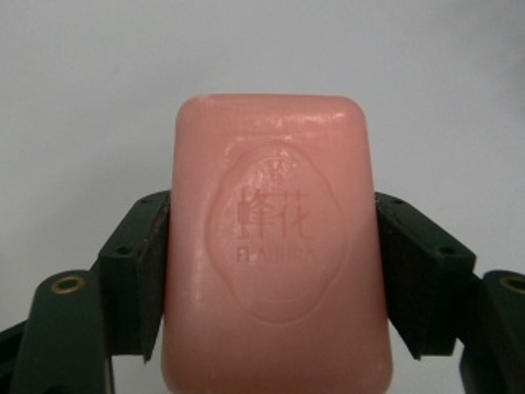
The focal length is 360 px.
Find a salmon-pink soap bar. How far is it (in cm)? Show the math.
Position in the image: (276, 311)
Endpoints: (169, 244), (378, 244)
Size in the image = 378 - 169 = 209 px
Real size ≈ 4.9 cm
Distance = focal length · real size / size in the image = 360 · 4.9 / 209 = 8.4 cm
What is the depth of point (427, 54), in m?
0.245
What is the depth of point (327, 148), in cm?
8.7
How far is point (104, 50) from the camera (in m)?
0.227
